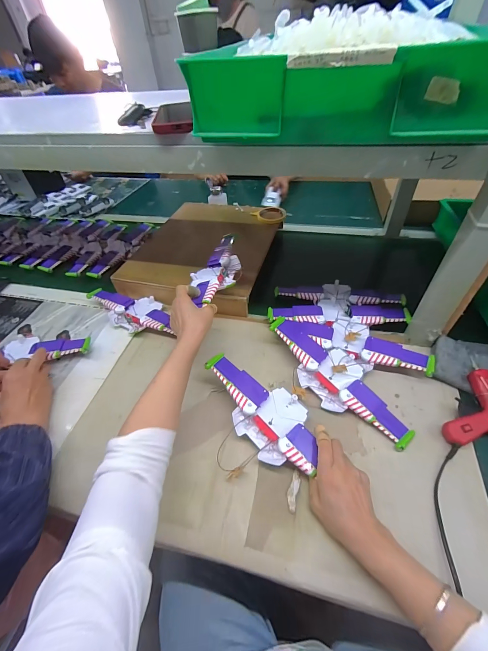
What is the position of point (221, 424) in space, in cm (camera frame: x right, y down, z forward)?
(-3.9, 17.2, 48.0)

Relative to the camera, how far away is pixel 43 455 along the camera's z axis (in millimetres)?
406

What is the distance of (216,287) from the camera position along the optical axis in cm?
55.1

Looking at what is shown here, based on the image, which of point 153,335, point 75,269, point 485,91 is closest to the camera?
point 485,91

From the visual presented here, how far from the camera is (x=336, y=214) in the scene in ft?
3.166

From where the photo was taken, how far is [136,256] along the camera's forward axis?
2.375ft

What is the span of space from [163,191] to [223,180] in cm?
27.1

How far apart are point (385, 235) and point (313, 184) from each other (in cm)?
40.9

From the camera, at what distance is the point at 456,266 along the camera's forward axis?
425 mm

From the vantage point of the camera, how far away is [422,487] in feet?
1.292

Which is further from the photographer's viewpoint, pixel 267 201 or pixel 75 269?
pixel 267 201

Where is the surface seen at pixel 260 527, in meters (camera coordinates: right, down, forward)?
(0.023, 0.273, 0.374)

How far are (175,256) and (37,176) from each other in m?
1.013

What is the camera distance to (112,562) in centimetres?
22.1

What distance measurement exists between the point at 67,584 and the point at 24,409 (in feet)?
1.145

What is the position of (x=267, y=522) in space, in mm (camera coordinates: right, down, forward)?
(32, 268, 377)

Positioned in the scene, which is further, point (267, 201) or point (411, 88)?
point (267, 201)

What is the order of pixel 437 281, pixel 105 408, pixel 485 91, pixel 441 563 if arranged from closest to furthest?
pixel 485 91 → pixel 441 563 → pixel 437 281 → pixel 105 408

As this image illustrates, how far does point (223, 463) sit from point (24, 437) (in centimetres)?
29.8

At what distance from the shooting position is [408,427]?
0.448 metres

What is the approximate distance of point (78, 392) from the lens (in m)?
0.539

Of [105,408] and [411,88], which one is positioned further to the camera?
[105,408]

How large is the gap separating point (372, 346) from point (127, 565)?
0.483m
